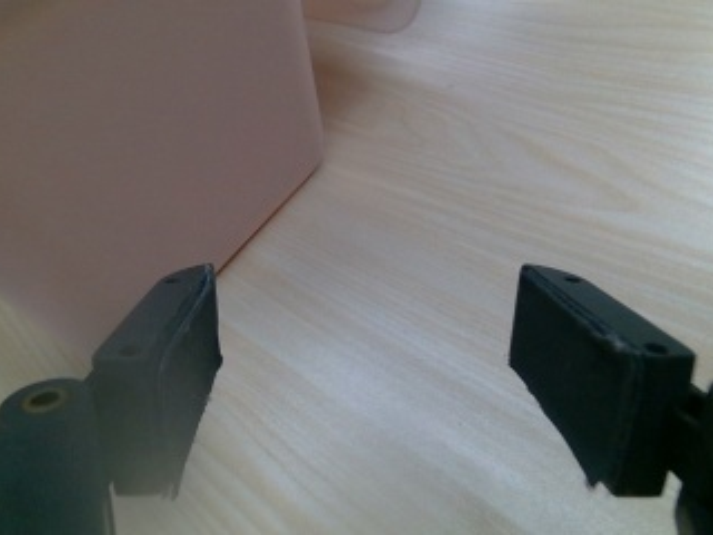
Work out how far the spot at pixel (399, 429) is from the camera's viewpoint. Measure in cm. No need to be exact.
approximately 16 cm

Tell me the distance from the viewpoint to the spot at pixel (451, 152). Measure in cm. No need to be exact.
approximately 23 cm

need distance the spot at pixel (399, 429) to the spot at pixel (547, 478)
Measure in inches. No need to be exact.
approximately 2 in

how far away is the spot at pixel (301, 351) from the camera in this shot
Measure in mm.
approximately 181 mm

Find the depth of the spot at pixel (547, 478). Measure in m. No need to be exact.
approximately 0.15 m

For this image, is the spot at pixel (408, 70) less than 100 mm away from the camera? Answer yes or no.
no

